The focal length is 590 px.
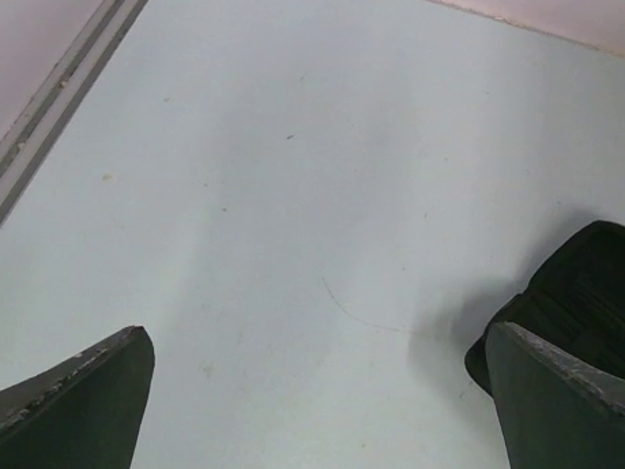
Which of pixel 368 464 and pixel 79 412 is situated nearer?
pixel 79 412

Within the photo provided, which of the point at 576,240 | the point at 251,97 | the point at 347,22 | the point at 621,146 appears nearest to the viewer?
the point at 576,240

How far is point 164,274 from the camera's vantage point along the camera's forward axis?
16.19 inches

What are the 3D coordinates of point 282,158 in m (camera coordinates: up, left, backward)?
(0.061, 0.024, -0.486)

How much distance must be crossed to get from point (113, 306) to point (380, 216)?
211 millimetres

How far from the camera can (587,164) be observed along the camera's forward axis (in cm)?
53.8

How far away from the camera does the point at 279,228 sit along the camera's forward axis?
44.7 cm

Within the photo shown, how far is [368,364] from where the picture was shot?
395 mm

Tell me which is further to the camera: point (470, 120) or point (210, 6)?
point (210, 6)

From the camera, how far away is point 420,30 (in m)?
0.61

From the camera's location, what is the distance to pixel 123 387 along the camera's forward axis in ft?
0.42

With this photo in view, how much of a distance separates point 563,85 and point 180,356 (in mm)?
466

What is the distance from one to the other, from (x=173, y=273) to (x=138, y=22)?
0.889 ft

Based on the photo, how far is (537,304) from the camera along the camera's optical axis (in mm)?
430

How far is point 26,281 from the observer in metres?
0.39

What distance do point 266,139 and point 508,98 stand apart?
0.25m

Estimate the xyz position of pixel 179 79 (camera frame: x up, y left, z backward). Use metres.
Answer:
(0.134, 0.116, -0.520)

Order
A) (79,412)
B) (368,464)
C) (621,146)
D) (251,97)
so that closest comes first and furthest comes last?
1. (79,412)
2. (368,464)
3. (251,97)
4. (621,146)

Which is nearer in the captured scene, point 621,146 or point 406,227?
point 406,227

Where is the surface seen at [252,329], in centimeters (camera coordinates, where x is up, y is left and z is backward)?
(-6.5, 4.1, -39.8)

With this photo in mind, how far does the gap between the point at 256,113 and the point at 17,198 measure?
200 mm

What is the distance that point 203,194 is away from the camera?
17.89 inches

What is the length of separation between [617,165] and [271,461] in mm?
416
